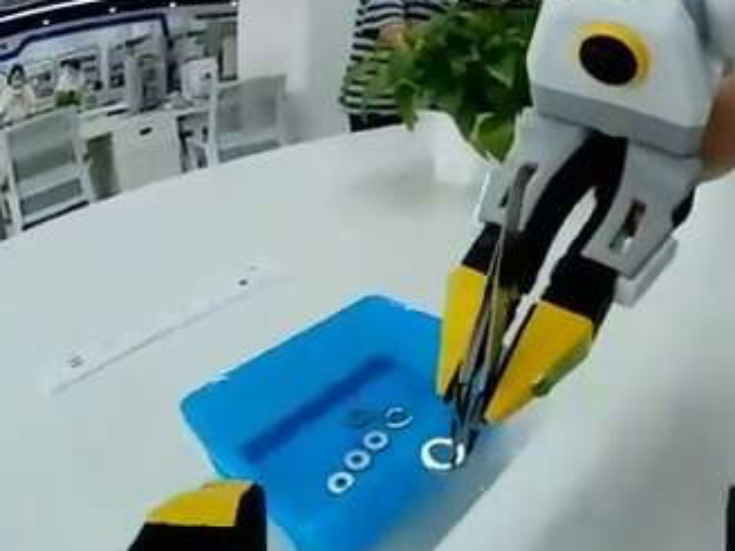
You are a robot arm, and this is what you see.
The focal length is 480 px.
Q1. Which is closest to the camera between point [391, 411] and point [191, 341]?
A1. Point [391, 411].

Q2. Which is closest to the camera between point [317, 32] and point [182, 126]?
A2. Point [182, 126].

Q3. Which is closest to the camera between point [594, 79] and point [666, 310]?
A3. Point [594, 79].

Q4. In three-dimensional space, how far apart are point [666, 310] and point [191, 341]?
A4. 17.6 inches.

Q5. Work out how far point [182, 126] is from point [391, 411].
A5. 103.3 inches.

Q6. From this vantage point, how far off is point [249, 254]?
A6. 22.4 inches.

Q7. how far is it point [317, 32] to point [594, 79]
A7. 128.8 inches.

